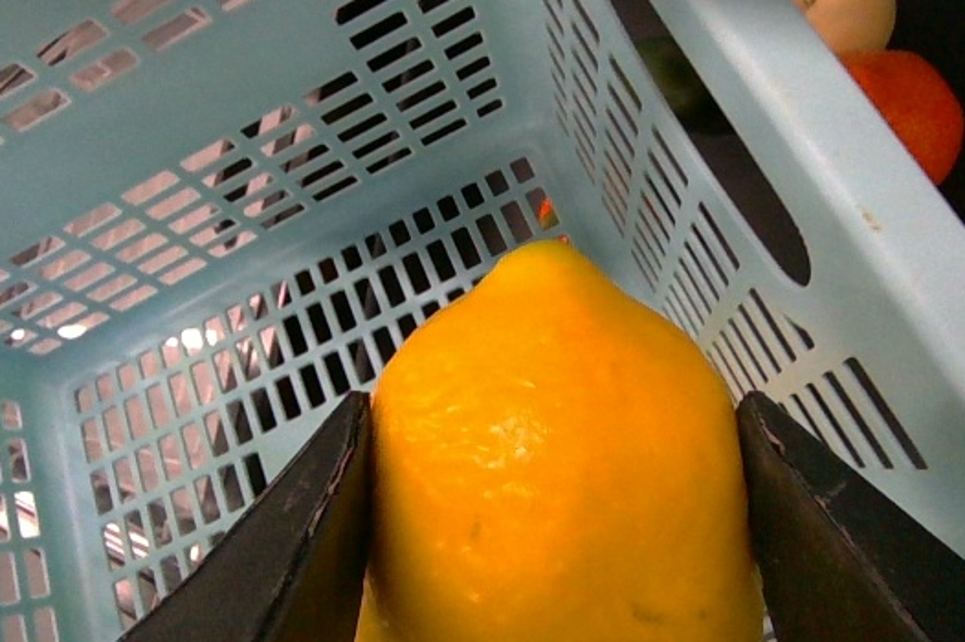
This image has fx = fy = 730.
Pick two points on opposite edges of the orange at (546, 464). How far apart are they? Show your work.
Physical size ~ 4.5 cm
Edges: (375, 464), (740, 464)
Size in the image = 740 - 375 = 365 px
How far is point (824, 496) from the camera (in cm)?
7.6
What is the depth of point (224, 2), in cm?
25.8
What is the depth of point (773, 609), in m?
0.086
